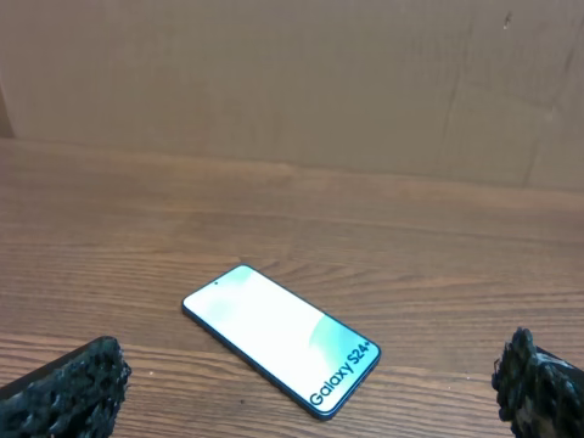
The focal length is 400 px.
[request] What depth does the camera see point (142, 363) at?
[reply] Around 29.3 cm.
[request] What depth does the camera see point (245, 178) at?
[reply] Around 57.4 cm.
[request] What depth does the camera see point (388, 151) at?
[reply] Around 60.3 cm.
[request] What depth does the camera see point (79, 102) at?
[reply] Around 62.5 cm.
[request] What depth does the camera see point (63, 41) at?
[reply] Around 58.3 cm.
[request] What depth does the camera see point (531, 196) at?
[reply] Around 56.7 cm.
